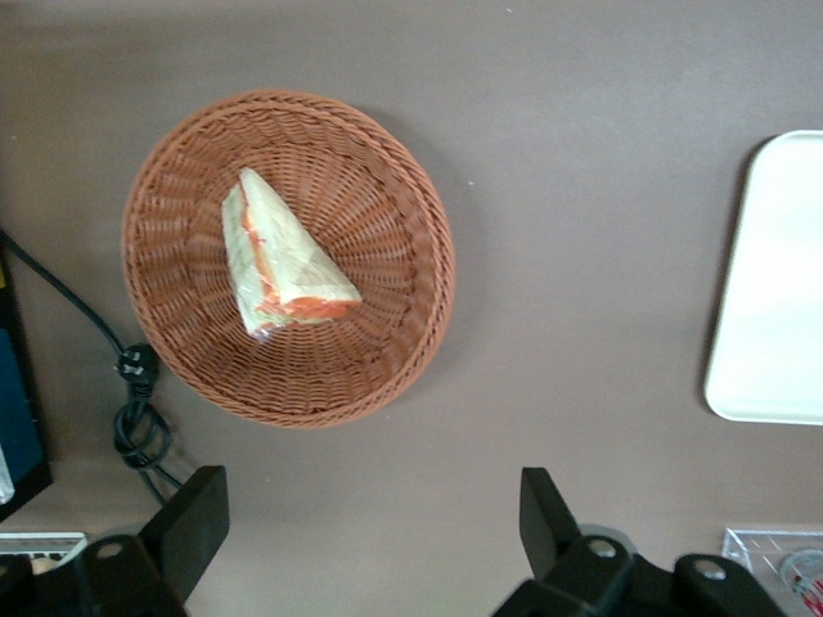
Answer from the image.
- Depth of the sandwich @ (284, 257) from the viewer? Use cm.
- 38.5 cm
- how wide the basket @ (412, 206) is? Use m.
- 0.291 m
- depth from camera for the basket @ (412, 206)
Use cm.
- 42.3 cm
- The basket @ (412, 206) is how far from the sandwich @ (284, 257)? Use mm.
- 115 mm
